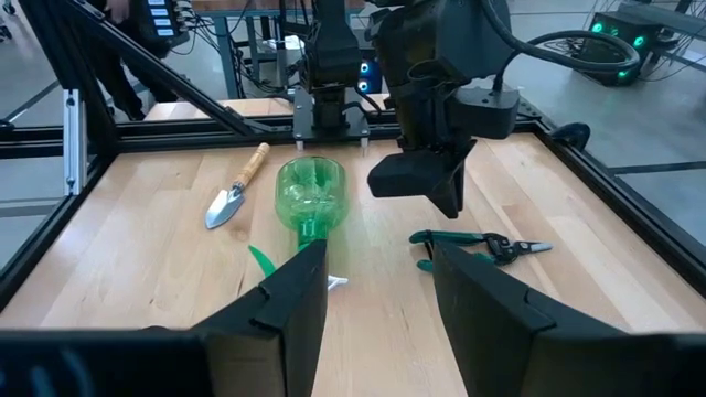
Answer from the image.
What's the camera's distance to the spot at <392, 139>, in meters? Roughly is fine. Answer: Roughly 0.62 m.
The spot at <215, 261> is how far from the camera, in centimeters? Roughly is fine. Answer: Somewhere near 40 cm.
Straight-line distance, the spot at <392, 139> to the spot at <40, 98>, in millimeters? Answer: The distance is about 3267 mm.
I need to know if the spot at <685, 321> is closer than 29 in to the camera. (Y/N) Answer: Y
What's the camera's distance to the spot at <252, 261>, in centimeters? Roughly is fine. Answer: Somewhere near 40 cm.
